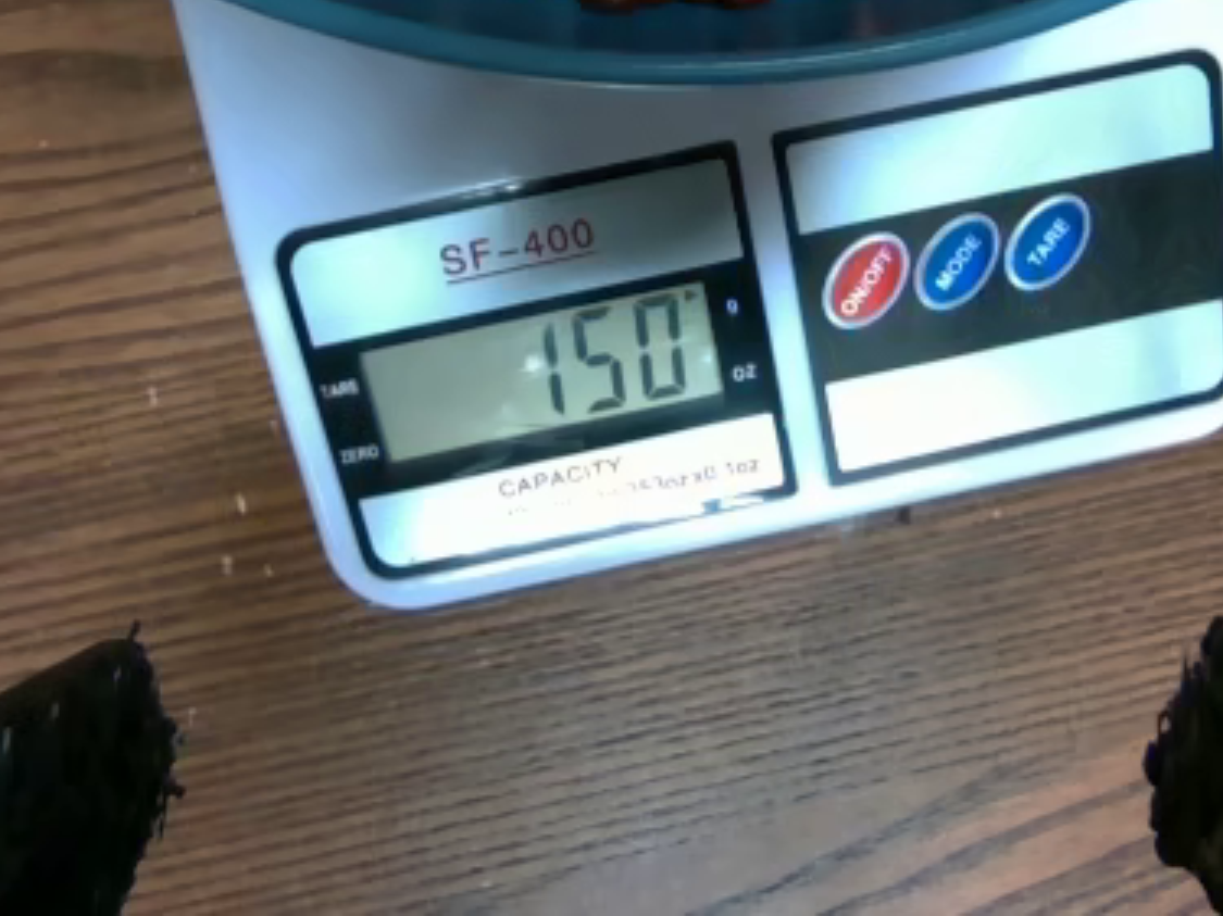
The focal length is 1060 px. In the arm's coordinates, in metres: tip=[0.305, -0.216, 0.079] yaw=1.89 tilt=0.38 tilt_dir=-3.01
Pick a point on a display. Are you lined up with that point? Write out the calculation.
Display: at (565, 366)
Going straight down, the gripper lands at: (648, 509)
Gap right in the image: about -0.012 m
Gap up in the image: about 0.023 m
Image right, in the arm's axes = (cos(yaw), sin(yaw)) = (cos(1.89), sin(1.89)) = (-0.314, 0.949)
Image up, in the arm's axes = (-sin(yaw), cos(yaw)) = (-0.949, -0.314)
Move = gap right * image right + gap up * image up = -0.012 * (-0.314, 0.949) + 0.023 * (-0.949, -0.314) = (-0.018, -0.019) m
Goal = tip + move = (0.305, -0.216) + (-0.018, -0.019) = (0.287, -0.235) m
Distance to move = sqrt((-0.018)^2 + (-0.019)^2) = 0.026 m
Lined up (within 0.02 m)? 0.026 >= 0.02, so no
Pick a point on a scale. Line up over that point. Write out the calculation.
Scale: at (673, 317)
Going straight down, the gripper lands at: (648, 509)
Gap right in the image: about 0.004 m
Gap up in the image: about 0.030 m
Image right, in the arm's axes = (cos(yaw), sin(yaw)) = (cos(1.89), sin(1.89)) = (-0.314, 0.949)
Image up, in the arm's axes = (-sin(yaw), cos(yaw)) = (-0.949, -0.314)
Move = gap right * image right + gap up * image up = 0.004 * (-0.314, 0.949) + 0.030 * (-0.949, -0.314) = (-0.030, -0.006) m
Goal = tip + move = (0.305, -0.216) + (-0.030, -0.006) = (0.275, -0.222) m
Distance to move = sqrt((-0.030)^2 + (-0.006)^2) = 0.031 m
Already lined up (within 0.02 m)? 0.031 >= 0.02, so no
